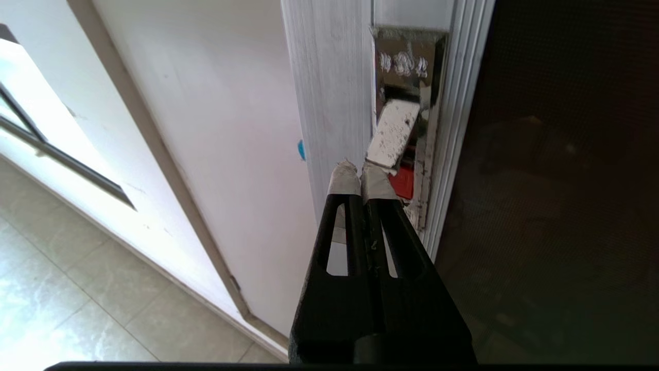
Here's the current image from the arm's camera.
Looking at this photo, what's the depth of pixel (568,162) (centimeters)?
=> 31.7
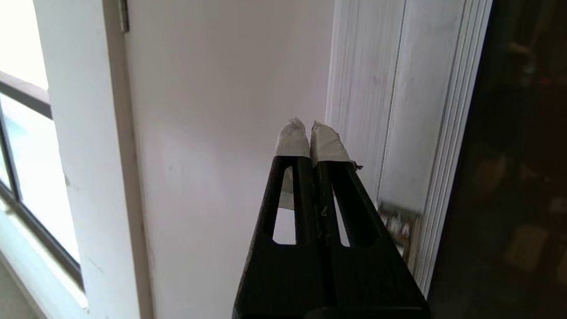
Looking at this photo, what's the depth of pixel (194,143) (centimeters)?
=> 67.0
